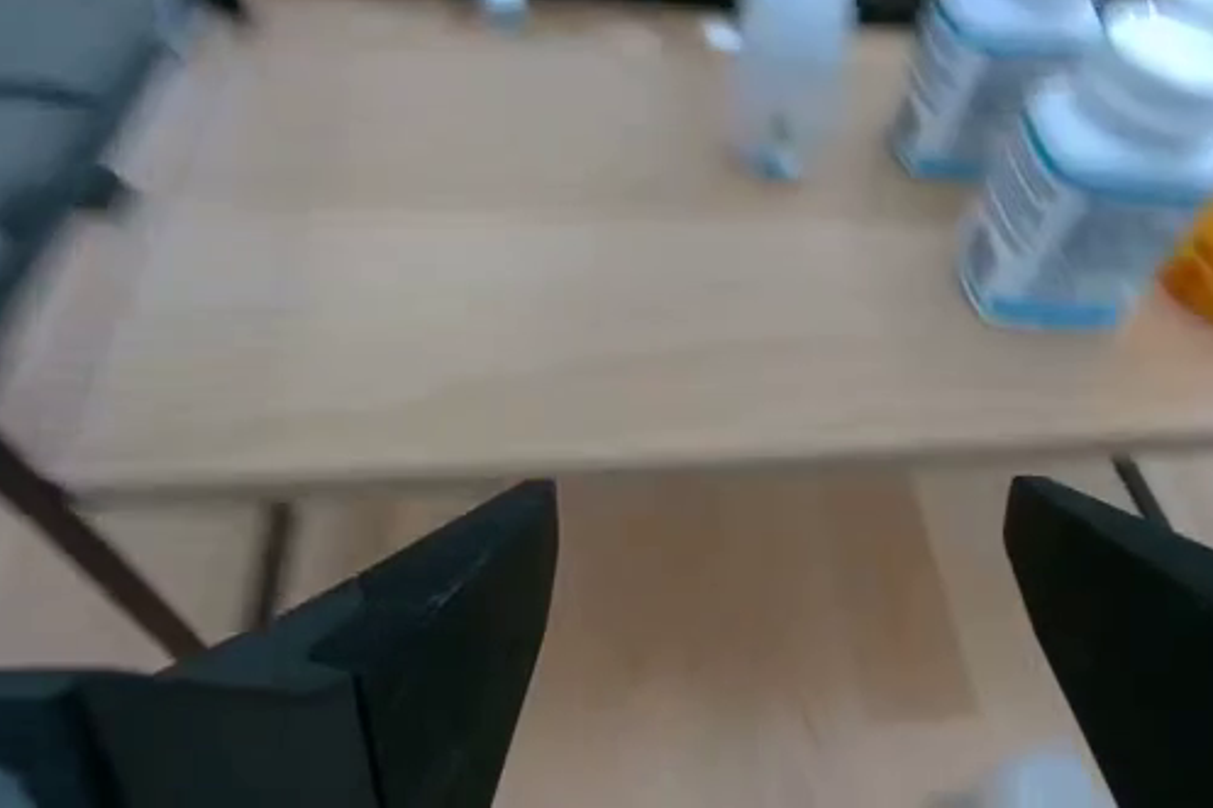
The physical width of the white bottle near (1109,169) comes out to 52 mm.
